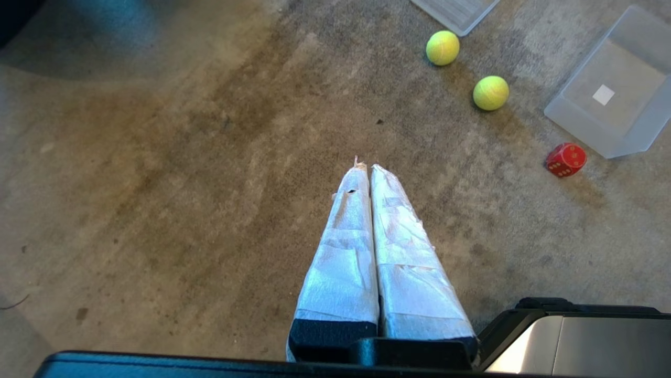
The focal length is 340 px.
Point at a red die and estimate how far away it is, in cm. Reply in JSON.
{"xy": [567, 158], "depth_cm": 62.8}
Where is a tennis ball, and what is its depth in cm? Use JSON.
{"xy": [443, 41], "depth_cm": 67.9}
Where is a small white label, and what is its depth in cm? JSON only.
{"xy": [604, 93], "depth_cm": 71.1}
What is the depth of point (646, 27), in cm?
68.3
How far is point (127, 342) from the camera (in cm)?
60.7
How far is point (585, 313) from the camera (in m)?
0.379
